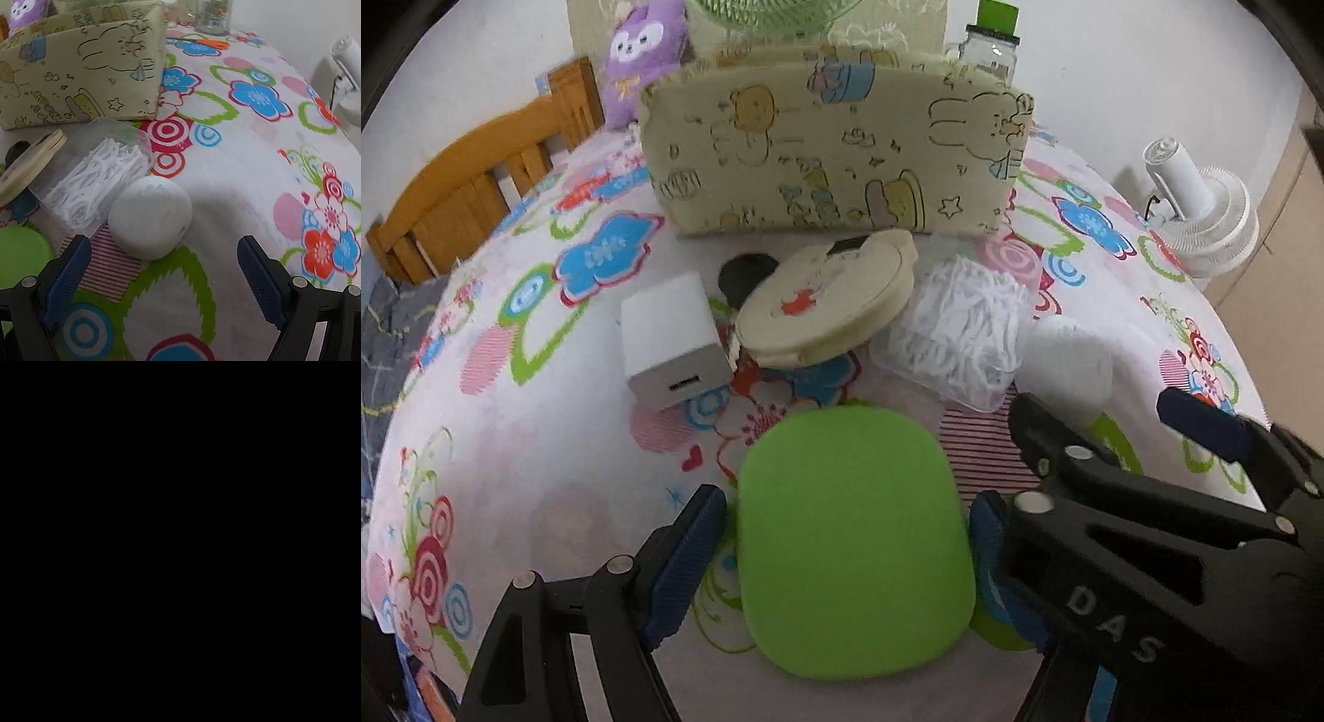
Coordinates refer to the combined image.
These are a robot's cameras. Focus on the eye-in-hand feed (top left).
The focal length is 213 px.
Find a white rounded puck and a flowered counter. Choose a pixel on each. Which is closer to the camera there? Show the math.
White rounded puck: at (150, 216), depth ≈ 12.2 cm
Flowered counter: at (252, 165), depth ≈ 16.5 cm
Compare the depths: 12.2 < 16.5
Closer: white rounded puck
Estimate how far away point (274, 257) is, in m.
0.122
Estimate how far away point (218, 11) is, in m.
0.323
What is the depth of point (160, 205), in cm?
12.6
